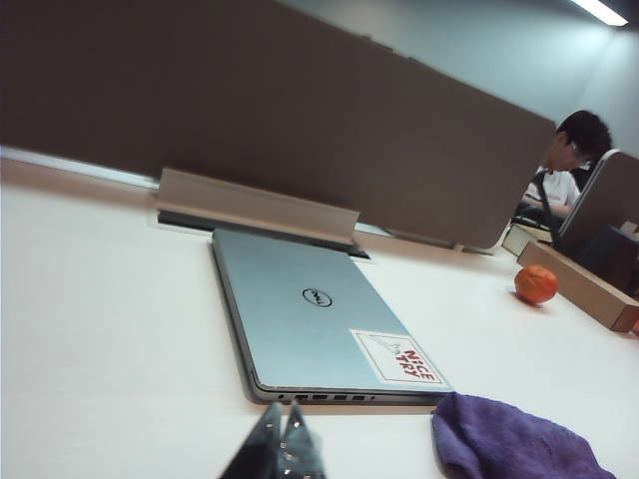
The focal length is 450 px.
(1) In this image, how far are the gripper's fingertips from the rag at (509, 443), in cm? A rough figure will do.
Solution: 40 centimetres
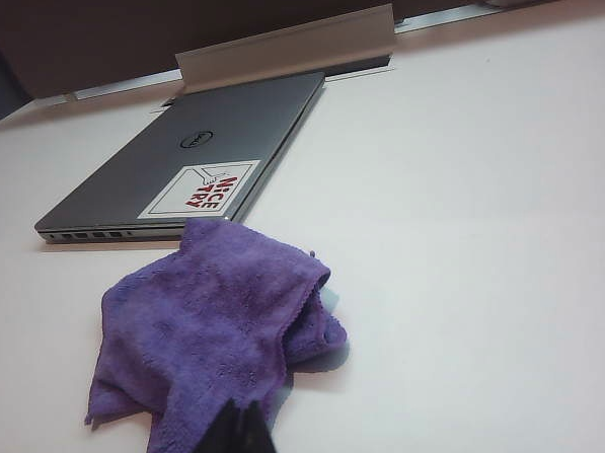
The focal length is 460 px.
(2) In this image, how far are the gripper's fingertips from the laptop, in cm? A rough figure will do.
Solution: 42 centimetres
